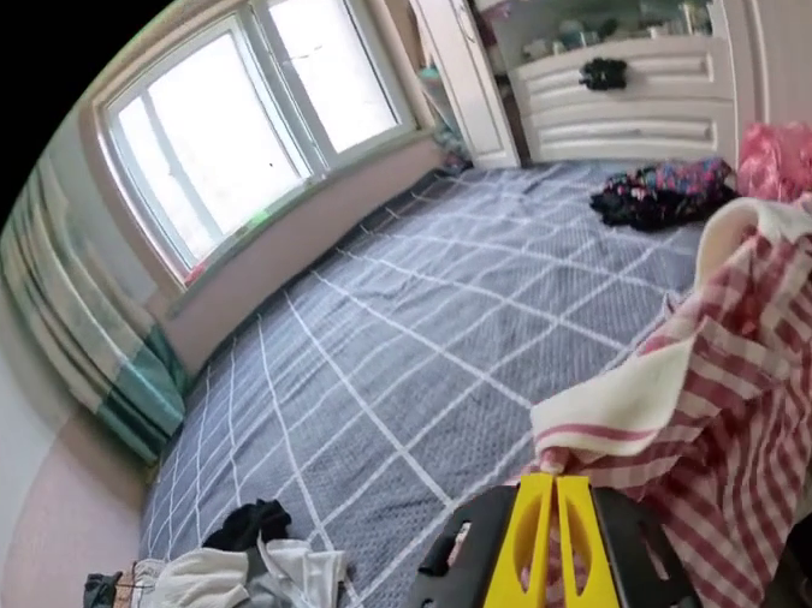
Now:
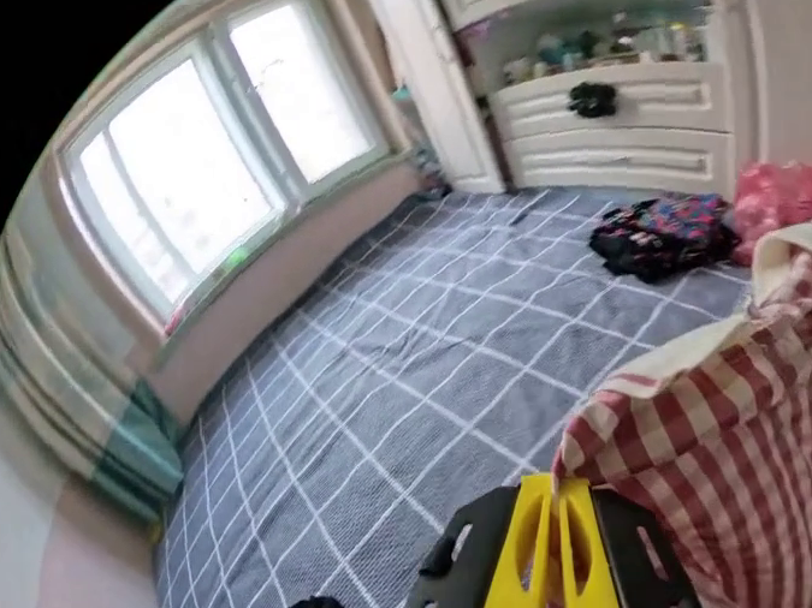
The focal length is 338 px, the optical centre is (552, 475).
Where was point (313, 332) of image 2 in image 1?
[322, 287]
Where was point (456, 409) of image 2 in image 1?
[433, 336]
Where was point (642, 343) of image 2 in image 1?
[628, 278]
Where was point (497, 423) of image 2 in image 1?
[469, 345]
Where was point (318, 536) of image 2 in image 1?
[282, 452]
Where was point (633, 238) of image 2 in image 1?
[632, 193]
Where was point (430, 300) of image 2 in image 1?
[432, 254]
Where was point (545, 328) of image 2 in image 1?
[533, 268]
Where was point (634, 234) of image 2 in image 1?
[634, 190]
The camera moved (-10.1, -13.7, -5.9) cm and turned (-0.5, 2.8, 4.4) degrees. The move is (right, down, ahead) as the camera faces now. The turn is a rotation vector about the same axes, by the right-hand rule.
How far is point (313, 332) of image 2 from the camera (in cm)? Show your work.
Same point in image 1: (322, 287)
Lens distortion: too large to triangulate
Estimated depth ≈ 107.7 cm
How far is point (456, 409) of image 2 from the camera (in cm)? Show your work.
Same point in image 1: (433, 336)
Lens distortion: too large to triangulate
Estimated depth ≈ 69.9 cm
